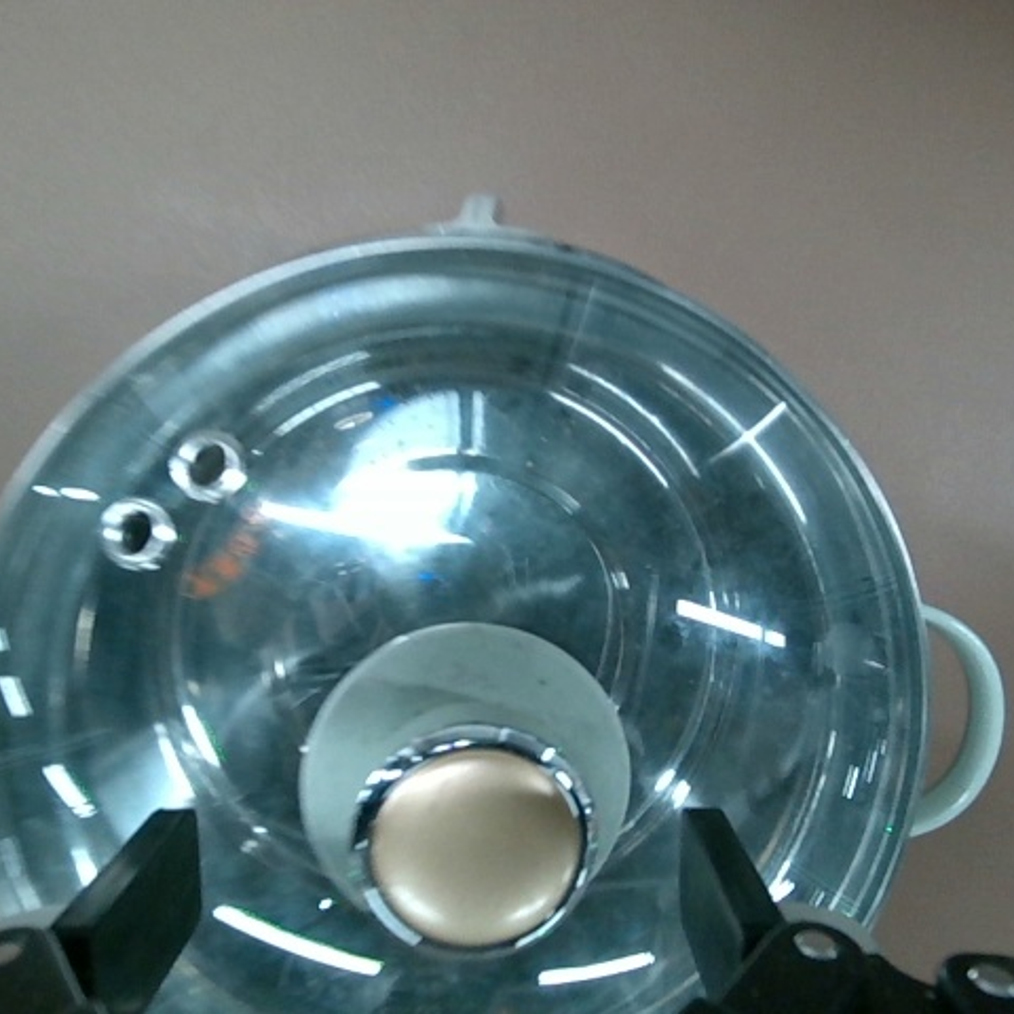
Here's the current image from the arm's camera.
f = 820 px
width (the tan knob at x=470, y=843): 3.8 cm
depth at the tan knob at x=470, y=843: 14.9 cm
